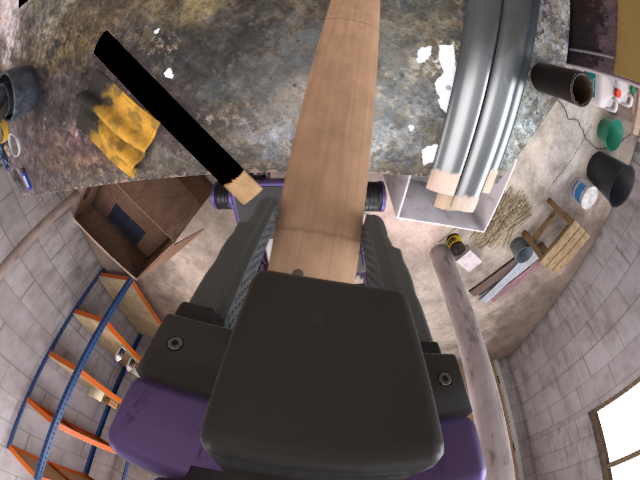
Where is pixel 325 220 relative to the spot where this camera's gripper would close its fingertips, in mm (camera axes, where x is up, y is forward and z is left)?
(-2, -6, -3)

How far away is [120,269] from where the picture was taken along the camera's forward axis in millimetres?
1801

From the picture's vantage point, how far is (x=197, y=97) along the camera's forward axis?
37.1 centimetres

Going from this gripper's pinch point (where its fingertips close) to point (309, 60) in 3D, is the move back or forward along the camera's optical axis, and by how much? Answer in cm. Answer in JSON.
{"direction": "forward", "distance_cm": 16.6}

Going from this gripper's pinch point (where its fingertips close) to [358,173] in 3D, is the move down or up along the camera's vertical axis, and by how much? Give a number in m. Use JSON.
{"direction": "up", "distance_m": 0.030}

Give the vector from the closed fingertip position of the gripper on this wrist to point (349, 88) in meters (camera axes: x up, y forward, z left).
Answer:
(0.100, 0.011, -0.022)

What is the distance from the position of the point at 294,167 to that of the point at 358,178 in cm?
4.2

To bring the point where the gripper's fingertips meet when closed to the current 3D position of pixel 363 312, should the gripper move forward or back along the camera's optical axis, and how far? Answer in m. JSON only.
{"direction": "back", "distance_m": 0.123}

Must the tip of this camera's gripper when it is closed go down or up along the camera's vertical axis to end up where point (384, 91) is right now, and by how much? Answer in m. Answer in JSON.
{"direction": "up", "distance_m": 0.211}

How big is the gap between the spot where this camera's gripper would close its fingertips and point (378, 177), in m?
1.11

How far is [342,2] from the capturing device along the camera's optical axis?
20.1 cm

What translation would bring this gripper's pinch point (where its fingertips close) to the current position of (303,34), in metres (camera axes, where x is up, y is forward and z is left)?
(0.284, 0.140, 0.024)

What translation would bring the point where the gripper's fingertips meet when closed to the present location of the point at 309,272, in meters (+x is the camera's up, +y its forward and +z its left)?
(-0.033, -0.012, 0.007)

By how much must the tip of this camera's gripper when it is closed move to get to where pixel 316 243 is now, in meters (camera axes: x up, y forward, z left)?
(-0.016, -0.009, 0.003)

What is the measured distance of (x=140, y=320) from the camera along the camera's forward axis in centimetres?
209.5

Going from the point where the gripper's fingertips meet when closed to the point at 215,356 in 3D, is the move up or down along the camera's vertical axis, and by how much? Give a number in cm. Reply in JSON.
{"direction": "down", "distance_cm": 4.1}

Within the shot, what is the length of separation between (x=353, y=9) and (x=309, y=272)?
0.26 m

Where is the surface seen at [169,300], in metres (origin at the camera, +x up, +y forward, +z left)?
(-0.510, 1.973, 1.268)

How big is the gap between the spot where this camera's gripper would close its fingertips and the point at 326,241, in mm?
17
